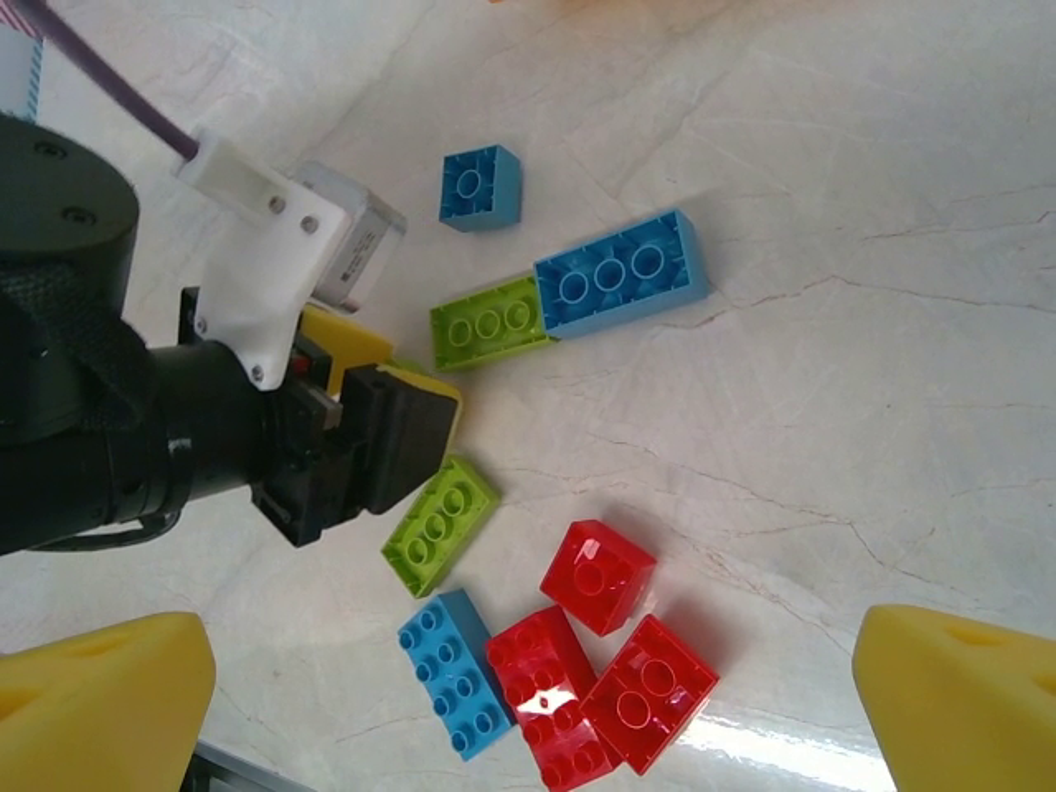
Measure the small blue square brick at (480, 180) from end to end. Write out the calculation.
Real span ≈ 3.5 cm
Edge pixels: (480, 150), (480, 230)
Span in pixels = 230 − 150 = 80 px
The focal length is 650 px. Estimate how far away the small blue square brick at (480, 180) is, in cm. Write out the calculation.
Distance = focal length × real span ÷ span in pixels = 650 × 3.5 ÷ 80 = 28.4 cm
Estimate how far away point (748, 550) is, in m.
0.237
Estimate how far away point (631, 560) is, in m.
0.241
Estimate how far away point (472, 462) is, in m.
0.307
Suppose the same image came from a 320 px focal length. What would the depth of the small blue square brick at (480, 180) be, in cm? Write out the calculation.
Distance = focal length × real span ÷ span in pixels = 320 × 3.5 ÷ 80 = 14.0 cm
